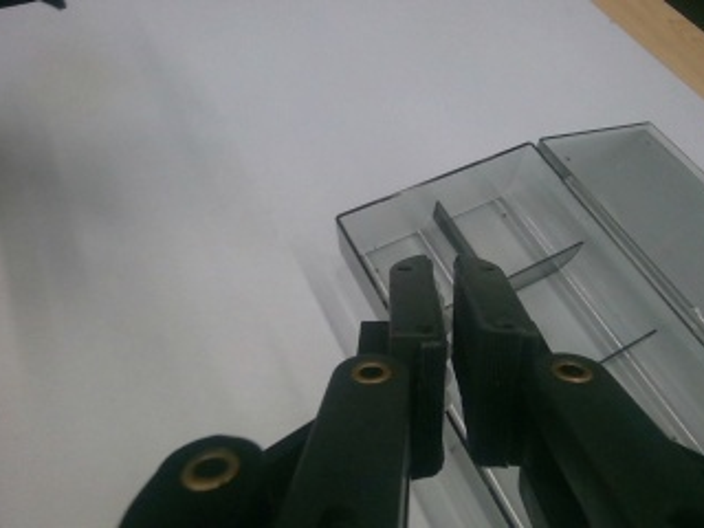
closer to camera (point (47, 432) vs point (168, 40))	Point (47, 432).
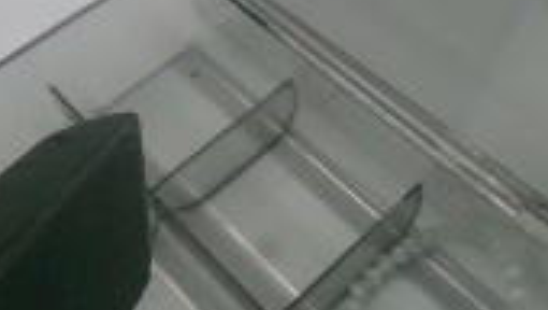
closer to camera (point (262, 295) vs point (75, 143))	Point (75, 143).
